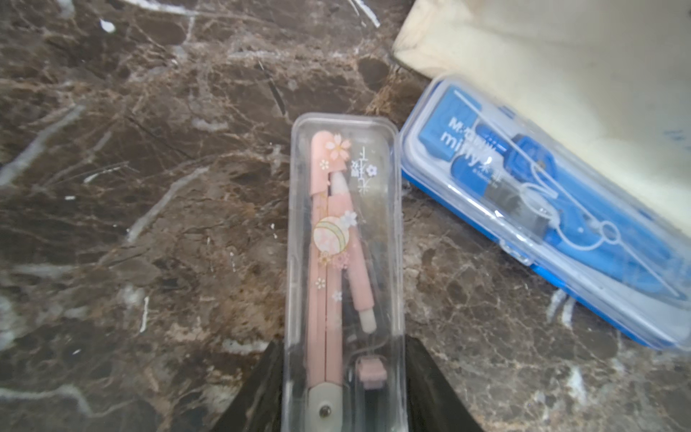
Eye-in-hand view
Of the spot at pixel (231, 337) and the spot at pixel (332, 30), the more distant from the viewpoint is the spot at pixel (332, 30).
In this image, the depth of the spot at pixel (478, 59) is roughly 110 millimeters.
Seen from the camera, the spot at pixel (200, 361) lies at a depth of 95 millimeters.
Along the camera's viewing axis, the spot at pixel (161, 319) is 95 millimeters out.
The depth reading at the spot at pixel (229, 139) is 107 millimeters.
